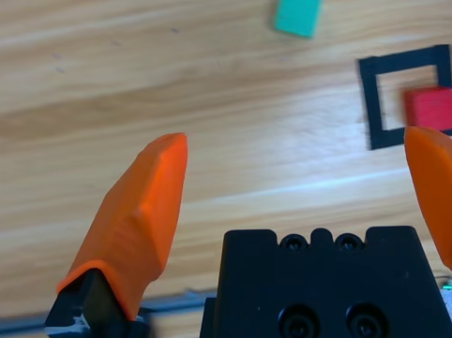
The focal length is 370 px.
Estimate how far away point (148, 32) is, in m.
0.400
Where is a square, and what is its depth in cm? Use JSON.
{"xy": [438, 55], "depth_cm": 39.8}
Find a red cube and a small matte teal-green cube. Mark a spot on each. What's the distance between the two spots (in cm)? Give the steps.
Red cube: pixel (428, 106), depth ≈ 36.7 cm
Small matte teal-green cube: pixel (298, 10), depth ≈ 35.4 cm
Offset in the image plane ≈ 15.9 cm
Depth offset = 36.7 - 35.4 = 1.3 cm
Straight-line distance = √(offset in the image plane² + depth offset²) = √(15.9² + 1.3²) = 16.0 cm
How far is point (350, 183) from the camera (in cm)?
42.1
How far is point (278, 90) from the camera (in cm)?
40.7
